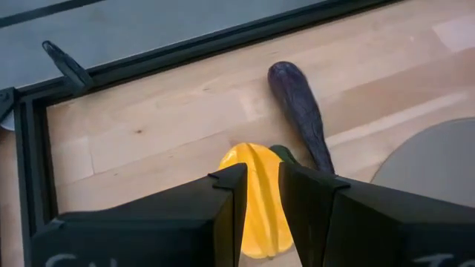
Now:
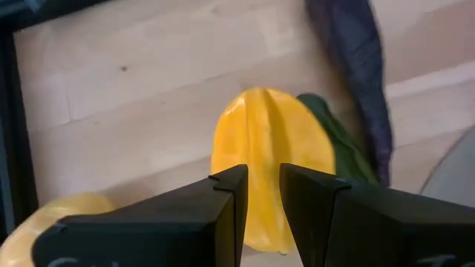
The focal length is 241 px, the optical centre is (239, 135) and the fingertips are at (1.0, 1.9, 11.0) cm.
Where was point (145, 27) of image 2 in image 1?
[156, 101]
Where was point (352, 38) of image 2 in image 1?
[301, 107]
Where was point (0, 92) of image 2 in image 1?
[37, 153]
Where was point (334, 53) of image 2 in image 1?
[290, 118]
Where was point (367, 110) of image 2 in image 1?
[316, 155]
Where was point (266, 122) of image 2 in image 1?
[252, 165]
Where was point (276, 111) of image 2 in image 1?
[257, 158]
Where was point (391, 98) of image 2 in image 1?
[329, 146]
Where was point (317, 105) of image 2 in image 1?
[283, 153]
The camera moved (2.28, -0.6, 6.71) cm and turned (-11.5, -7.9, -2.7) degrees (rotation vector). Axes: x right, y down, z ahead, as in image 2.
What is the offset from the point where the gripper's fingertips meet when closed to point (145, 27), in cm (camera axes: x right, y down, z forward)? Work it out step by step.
Same point in image 1: (156, 101)
Lens distortion: small
With the camera's turn undone = (156, 101) rotated by (11.5, 7.9, 2.7) degrees = (191, 49)
Shift in x = 191 - 145 = 46 px
Pixels from centre = 191 - 239 = -48 px
Depth = (focal length × move right - pixels from centre × move ahead) / shift = (241 × 2.28 - (-48) × 6.71) / 46 = (549.48 - (-322.08)) / 46 = 871.56 / 46 = 18.9 cm
Right of the camera = (x - centre x) × depth / focal length = (145 - 239) × 18.9 / 241 = -7.4 cm
Down from the camera = (y - centre y) × depth / focal length = (27 - 135) × 18.9 / 241 = -8.5 cm
From the fingertips = (right, down, depth) - fingertips = (-7.4, -8.5, 18.9) - (1.0, 1.9, 11.0) = (-8.4, -10.4, 7.9) cm
Would closing now pinch that exact spot? no
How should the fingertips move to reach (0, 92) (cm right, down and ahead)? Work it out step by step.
Same point in image 1: (37, 153)
Lens distortion: small
With the camera's turn undone = (37, 153) rotated by (11.5, 7.9, 2.7) degrees = (87, 97)
Shift in x = 87 - 0 = 87 px
Pixels from centre = 87 - 239 = -152 px
Depth = (focal length × move right - pixels from centre × move ahead) / shift = (241 × 2.28 - (-152) × 6.71) / 87 = (549.48 - (-1019.92)) / 87 = 1569.4 / 87 = 18.0 cm
Right of the camera ≈ -18.1 cm
Down from the camera ≈ -3.2 cm
From the fingertips = (right, down, depth) - fingertips = (-18.1, -3.2, 18.0) - (1.0, 1.9, 11.0) = (-19.1, -5.1, 7.0) cm
Would closing now pinch that exact spot? no
